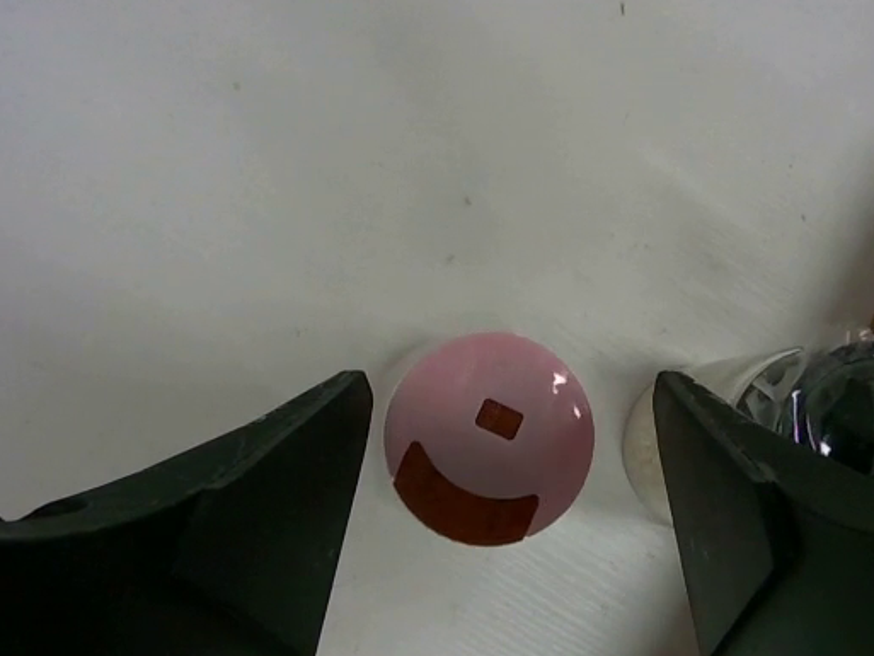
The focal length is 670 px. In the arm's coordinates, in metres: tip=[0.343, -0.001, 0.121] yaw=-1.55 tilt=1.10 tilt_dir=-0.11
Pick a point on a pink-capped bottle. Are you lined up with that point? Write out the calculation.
Pink-capped bottle: pixel (489, 437)
Spot straight below the gripper: (509, 387)
Error right in the picture ≈ -0.005 m
Error up in the picture ≈ -0.011 m
Picture right, in the arm's axes = (cos(yaw), sin(yaw)) = (cos(-1.55), sin(-1.55)) = (0.021, -1.000)
Picture up, in the arm's axes = (-sin(yaw), cos(yaw)) = (1.000, 0.021)
Move = error right × picture right + error up × picture up = -0.005 × (0.021, -1.000) + (-0.011) × (1.000, 0.021) = (-0.011, 0.005) m
New position = tip + move = (0.343, -0.001) + (-0.011, 0.005) = (0.332, 0.004) m
Distance to move = √((-0.011)² + 0.005²) = 0.012 m
Lined up (within 0.02 m)? 0.012 < 0.02, so yes
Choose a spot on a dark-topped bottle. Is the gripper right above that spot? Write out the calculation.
Dark-topped bottle: pixel (868, 396)
Spot straight below the gripper: (509, 387)
Error right in the picture ≈ 0.085 m
Error up in the picture ≈ -0.003 m
Picture right, in the arm's axes = (cos(yaw), sin(yaw)) = (cos(-1.55), sin(-1.55)) = (0.021, -1.000)
Picture up, in the arm's axes = (-sin(yaw), cos(yaw)) = (1.000, 0.021)
Move = error right × picture right + error up × picture up = 0.085 × (0.021, -1.000) + (-0.003) × (1.000, 0.021) = (-0.001, -0.085) m
New position = tip + move = (0.343, -0.001) + (-0.001, -0.085) = (0.342, -0.086) m
Distance to move = √((-0.001)² + (-0.085)²) = 0.085 m
Lined up (within 0.02 m)? 0.085 ≥ 0.02, so no
